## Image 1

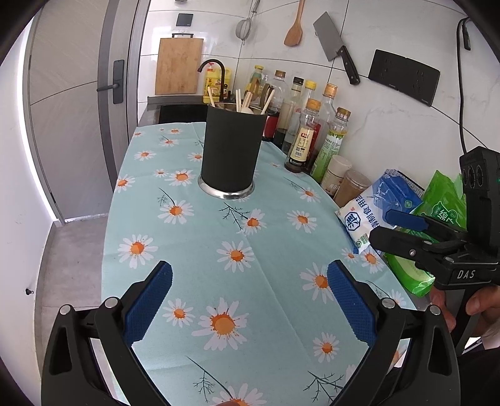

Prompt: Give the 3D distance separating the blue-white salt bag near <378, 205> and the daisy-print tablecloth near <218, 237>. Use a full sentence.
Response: Going straight from the blue-white salt bag near <378, 205> to the daisy-print tablecloth near <218, 237> covers 0.305 m.

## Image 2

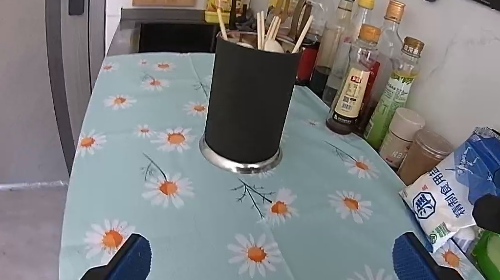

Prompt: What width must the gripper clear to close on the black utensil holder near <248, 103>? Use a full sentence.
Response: The true width of the black utensil holder near <248, 103> is 0.101 m.

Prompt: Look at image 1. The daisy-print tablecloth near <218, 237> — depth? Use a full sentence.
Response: From the lens, the daisy-print tablecloth near <218, 237> is about 0.292 m away.

